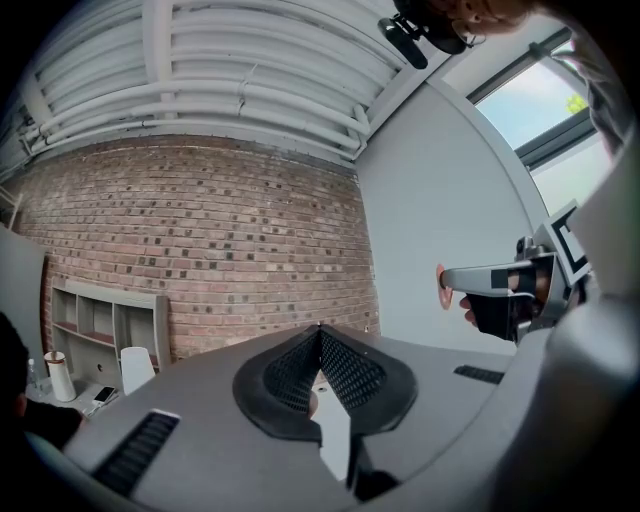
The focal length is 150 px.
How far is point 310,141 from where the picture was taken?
1089 mm

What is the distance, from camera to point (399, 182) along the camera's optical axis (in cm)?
107.0

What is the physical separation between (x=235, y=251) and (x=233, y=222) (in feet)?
0.589

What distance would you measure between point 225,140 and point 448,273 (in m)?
1.487

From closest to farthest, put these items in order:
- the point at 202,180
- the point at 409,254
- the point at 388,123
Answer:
the point at 202,180 < the point at 409,254 < the point at 388,123

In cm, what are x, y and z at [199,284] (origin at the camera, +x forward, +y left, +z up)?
(65.7, 61.9, -15.9)

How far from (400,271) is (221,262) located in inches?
46.19

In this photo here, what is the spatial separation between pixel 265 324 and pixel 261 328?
31 millimetres

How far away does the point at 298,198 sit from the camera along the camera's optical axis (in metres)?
1.067

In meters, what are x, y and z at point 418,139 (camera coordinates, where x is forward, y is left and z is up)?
(0.900, -0.789, 0.910)

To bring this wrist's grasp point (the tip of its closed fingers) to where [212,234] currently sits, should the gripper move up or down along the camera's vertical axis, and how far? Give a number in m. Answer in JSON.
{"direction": "up", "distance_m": 0.162}

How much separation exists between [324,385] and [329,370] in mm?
983

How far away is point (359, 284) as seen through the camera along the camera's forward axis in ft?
3.658

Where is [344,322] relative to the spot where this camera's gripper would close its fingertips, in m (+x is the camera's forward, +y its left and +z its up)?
(0.866, -0.166, -0.418)

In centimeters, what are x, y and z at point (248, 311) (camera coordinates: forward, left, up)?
(73.9, 37.7, -31.0)

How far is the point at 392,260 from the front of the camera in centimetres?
110.0

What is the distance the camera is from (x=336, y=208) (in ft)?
3.965

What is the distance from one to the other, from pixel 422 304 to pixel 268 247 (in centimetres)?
106.4

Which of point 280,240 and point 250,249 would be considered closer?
point 250,249

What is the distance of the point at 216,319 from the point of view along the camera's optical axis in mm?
654

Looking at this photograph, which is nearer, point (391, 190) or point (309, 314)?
point (309, 314)

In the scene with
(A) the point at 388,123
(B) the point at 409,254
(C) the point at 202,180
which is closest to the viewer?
(C) the point at 202,180

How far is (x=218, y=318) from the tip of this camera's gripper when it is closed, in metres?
0.810

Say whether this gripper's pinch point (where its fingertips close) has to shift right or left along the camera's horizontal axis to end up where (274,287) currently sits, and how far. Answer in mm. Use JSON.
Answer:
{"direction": "left", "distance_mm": 263}

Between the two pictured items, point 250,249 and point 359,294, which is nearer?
point 250,249

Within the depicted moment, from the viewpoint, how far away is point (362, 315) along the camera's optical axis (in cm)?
105.6

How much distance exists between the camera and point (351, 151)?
1.238 meters
